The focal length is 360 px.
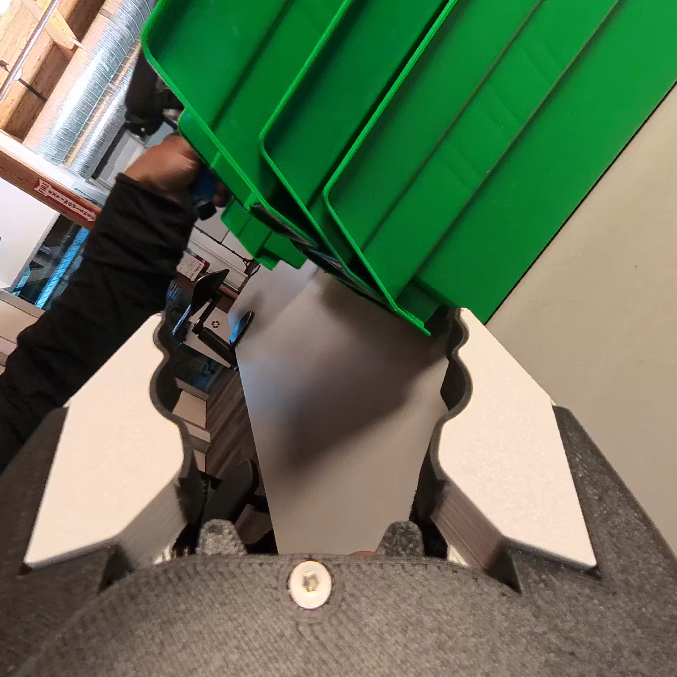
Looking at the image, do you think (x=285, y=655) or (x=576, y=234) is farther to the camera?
(x=576, y=234)

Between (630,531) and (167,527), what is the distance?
0.082m

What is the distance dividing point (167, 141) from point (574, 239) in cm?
39.1

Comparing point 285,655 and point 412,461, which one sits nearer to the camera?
point 285,655

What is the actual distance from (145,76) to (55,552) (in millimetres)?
437

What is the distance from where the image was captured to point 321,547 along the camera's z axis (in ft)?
0.602

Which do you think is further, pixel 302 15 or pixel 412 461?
pixel 412 461

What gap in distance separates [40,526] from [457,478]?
0.243 feet

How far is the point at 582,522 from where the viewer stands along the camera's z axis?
0.219 ft

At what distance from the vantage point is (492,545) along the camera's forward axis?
6.3cm

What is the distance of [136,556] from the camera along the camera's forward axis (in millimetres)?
60

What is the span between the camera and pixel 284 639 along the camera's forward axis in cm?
4.5

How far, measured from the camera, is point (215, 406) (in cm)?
389.3

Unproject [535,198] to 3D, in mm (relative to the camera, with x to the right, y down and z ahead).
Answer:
(81, -58, 157)

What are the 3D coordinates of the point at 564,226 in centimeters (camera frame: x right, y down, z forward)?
(10.1, -5.1, 17.1)

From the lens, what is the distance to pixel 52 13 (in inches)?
114.79

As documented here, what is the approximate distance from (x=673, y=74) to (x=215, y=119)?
0.188 meters

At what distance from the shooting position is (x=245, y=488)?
1.611 feet

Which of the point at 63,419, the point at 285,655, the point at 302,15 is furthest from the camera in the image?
the point at 302,15

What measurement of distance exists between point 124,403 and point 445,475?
0.072 meters

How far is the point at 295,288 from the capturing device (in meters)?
0.476

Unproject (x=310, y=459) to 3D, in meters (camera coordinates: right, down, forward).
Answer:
(-0.019, 0.078, 0.231)

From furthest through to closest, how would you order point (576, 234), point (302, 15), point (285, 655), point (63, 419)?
point (576, 234)
point (302, 15)
point (63, 419)
point (285, 655)
